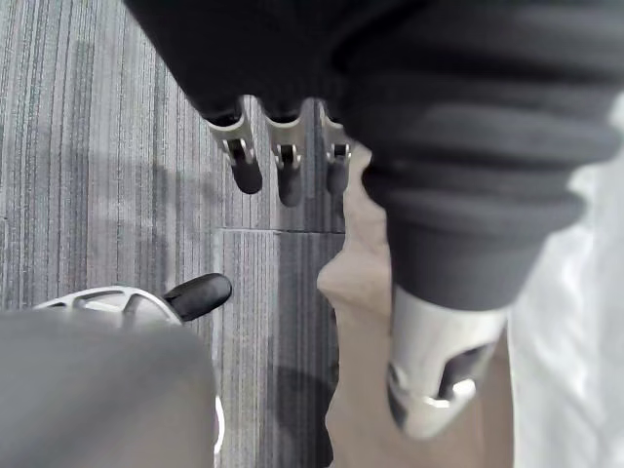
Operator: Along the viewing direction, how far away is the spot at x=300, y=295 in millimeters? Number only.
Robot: 657
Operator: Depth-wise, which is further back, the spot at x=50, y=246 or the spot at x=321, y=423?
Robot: spot at x=321, y=423
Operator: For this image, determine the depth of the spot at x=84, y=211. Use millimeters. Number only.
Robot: 517
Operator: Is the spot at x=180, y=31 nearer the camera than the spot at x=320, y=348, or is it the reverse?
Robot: spot at x=180, y=31
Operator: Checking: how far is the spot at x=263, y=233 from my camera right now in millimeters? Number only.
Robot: 631
